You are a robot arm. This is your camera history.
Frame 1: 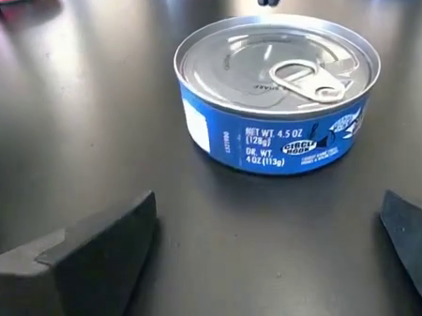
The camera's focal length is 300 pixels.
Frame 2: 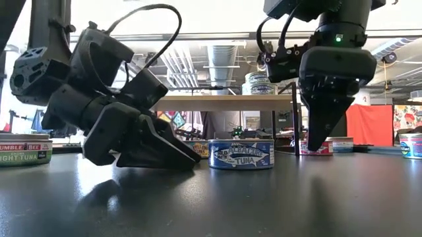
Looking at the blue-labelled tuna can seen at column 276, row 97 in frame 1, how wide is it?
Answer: ~71 millimeters.
